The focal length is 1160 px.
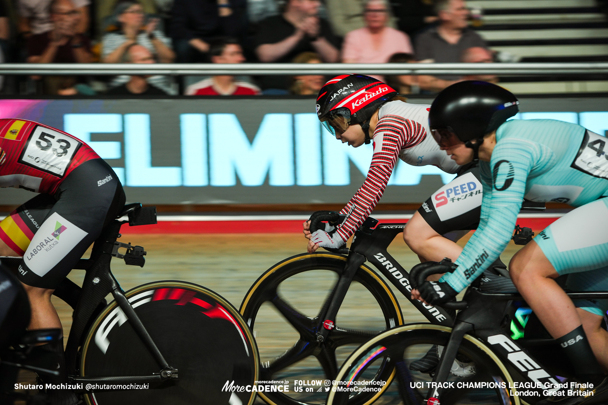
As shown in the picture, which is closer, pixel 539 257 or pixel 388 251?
pixel 539 257

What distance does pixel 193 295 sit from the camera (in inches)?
197

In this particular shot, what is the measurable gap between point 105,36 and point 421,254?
29.4 ft

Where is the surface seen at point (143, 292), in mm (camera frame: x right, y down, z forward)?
(-694, 391, 5012)

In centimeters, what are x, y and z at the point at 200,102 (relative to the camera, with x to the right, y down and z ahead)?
(-116, -113, 1304)

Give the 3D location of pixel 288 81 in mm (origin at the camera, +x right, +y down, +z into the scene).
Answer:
(-180, -1367, 13102)

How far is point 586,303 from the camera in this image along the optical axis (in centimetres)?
505

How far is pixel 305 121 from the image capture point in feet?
42.6

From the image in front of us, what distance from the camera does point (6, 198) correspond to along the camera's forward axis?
41.9ft

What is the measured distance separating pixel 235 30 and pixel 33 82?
2.81 meters

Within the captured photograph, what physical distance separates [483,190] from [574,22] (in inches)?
559

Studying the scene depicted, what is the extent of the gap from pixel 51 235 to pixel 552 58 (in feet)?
46.5

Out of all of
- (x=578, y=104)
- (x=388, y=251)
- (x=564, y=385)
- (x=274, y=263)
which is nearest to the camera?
(x=564, y=385)

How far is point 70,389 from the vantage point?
491 cm

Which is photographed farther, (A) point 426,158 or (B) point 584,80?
(B) point 584,80

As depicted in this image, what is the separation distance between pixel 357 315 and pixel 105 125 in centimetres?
610

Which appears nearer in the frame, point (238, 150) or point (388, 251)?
point (388, 251)

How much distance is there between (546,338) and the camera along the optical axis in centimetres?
504

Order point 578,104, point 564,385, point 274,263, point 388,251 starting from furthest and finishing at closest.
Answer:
point 578,104, point 274,263, point 388,251, point 564,385

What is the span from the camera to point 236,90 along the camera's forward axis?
1313cm

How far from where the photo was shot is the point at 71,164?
5148 mm

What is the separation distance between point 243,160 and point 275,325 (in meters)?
5.21

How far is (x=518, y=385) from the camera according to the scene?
457 centimetres
